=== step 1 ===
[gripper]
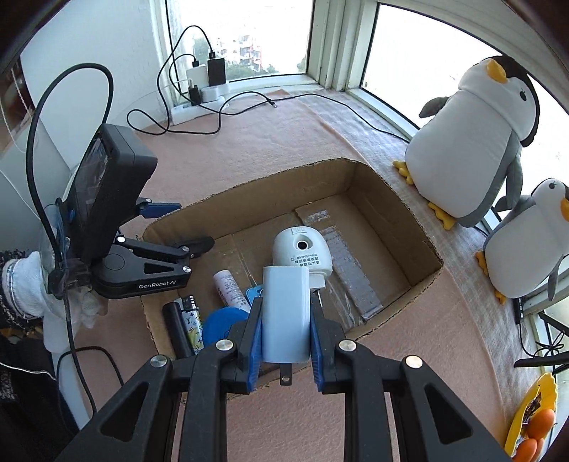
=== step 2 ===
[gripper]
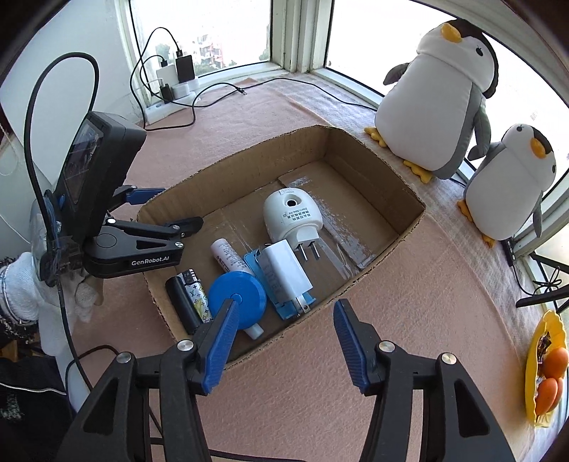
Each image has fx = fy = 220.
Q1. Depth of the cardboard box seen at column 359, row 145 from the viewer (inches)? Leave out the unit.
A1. 9.2

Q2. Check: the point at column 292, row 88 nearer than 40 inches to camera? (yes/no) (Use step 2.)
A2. Yes.

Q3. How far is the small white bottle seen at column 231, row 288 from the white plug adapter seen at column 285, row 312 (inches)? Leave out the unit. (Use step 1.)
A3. 4.3

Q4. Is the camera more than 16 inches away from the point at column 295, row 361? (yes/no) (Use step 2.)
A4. No.

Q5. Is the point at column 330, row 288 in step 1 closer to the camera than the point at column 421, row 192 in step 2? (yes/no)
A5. Yes.

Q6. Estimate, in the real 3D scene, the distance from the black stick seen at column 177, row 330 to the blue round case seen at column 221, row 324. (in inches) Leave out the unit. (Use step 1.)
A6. 1.5

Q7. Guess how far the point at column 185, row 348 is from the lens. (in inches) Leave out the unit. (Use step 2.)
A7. 2.8

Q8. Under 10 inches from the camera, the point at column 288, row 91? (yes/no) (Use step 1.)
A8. No.

